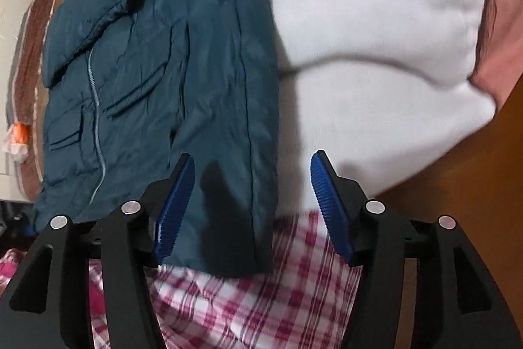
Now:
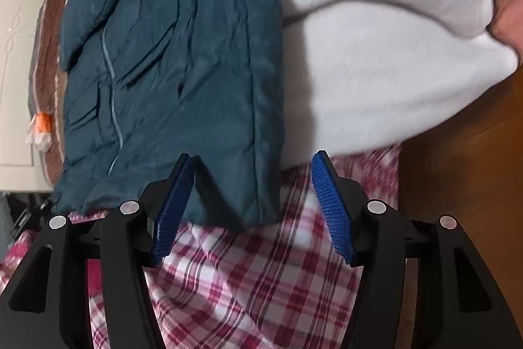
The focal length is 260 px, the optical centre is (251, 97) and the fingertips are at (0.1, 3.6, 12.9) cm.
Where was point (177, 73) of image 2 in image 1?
[168, 116]
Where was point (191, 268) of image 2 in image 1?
[186, 299]
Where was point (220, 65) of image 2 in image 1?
[215, 119]
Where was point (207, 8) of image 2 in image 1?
[201, 54]
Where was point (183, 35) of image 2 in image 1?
[174, 77]
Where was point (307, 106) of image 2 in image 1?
[295, 164]
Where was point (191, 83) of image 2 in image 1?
[184, 133]
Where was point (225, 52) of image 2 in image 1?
[220, 107]
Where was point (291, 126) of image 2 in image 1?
[279, 182]
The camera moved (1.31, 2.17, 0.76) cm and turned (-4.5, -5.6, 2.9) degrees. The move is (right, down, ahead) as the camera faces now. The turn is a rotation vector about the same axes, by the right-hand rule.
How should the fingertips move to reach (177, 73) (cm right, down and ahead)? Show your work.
Match in image 1: (168, 116)
Lens distortion: small
Corrected for the turn = (168, 116) rotated by (4.5, 5.6, -2.9) degrees = (196, 99)
Disparity in y = 99 - 73 = 26 px
Pixels from centre = 99 - 97 = 2 px
Depth = (focal length * move down - pixels from centre * move ahead) / disparity = (260 * 2.17 - 2 * 0.76) / 26 = (564.2 - 1.52) / 26 = 562.68 / 26 = 21.6 cm
Right of the camera: about -6.4 cm
Down from the camera: about -2.1 cm
Offset = (right, down, depth) - fingertips = (-6.4, -2.1, 21.6) - (0.1, 3.6, 12.9) = (-6.5, -5.7, 8.7) cm
Between the fingers? no
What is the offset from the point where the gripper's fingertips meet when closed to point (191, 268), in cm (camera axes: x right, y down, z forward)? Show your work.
Match in image 1: (186, 299)
Lens distortion: noticeable, but triangulation still works here
Corrected for the turn = (186, 299) rotated by (4.5, 5.6, -2.9) degrees = (224, 267)
Disparity in x = 224 - 191 = 33 px
Pixels from centre = 224 - 251 = -27 px
Depth = (focal length * move right - pixels from centre * move ahead) / disparity = (260 * 1.31 - (-27) * 0.76) / 33 = (340.6 - (-20.52)) / 33 = 361.12 / 33 = 10.9 cm
Right of the camera: about -3.1 cm
Down from the camera: about 8.6 cm
Offset = (right, down, depth) - fingertips = (-3.1, 8.6, 10.9) - (0.1, 3.6, 12.9) = (-3.2, 5.0, -2.0) cm
Between the fingers? no
